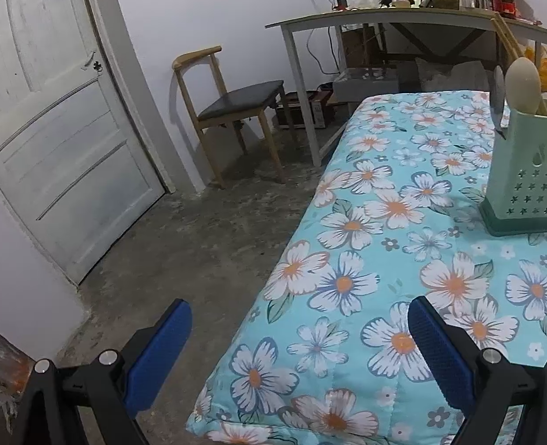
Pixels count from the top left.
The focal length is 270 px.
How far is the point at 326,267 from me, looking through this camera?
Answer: Looks like 25.6 centimeters.
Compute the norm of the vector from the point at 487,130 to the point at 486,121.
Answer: Around 4.0 centimeters.
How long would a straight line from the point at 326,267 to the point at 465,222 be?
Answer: About 16.3 centimeters apart.
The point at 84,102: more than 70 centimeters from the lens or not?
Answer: yes
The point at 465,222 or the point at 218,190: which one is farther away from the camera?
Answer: The point at 218,190, by depth.
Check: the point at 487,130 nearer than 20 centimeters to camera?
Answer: no
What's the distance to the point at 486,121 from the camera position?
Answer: Roughly 37.5 centimeters.
